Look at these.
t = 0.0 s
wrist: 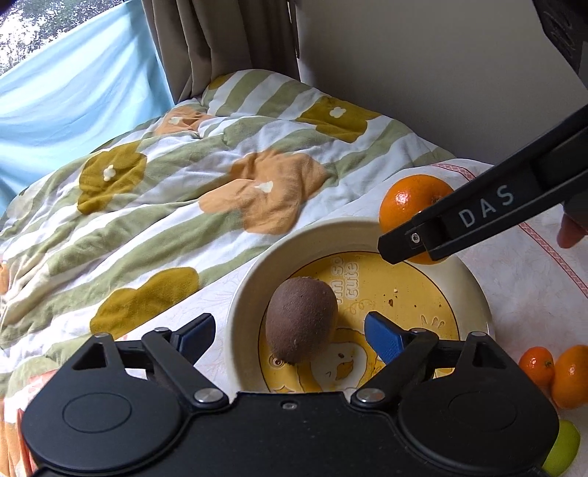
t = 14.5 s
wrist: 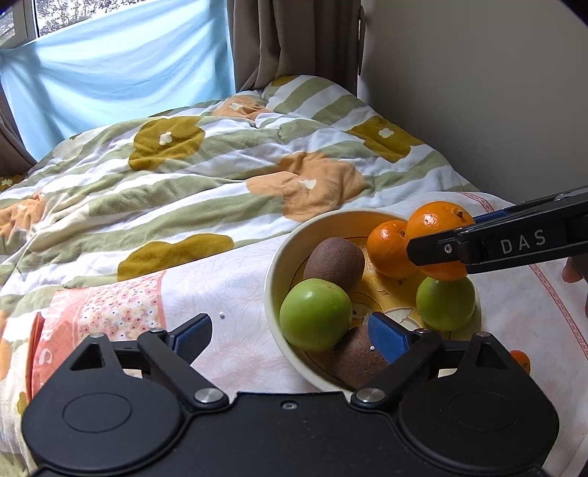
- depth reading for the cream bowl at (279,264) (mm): 236
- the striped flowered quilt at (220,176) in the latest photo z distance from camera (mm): 662
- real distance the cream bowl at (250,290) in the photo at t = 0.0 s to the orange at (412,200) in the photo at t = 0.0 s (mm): 126
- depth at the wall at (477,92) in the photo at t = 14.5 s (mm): 625
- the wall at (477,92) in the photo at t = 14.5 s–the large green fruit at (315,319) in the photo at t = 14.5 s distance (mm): 944
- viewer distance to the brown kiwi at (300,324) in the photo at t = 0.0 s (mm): 172
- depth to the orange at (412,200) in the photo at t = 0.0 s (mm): 143
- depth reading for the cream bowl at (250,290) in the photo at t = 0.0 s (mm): 198
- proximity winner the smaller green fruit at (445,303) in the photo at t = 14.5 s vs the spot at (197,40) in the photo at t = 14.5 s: smaller green fruit at (445,303) in the photo at t = 14.5 s
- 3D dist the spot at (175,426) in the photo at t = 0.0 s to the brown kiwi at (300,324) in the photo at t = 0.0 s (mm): 128
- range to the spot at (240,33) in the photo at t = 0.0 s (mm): 813
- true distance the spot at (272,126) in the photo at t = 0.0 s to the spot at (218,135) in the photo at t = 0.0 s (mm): 143
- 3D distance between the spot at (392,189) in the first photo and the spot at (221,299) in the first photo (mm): 173
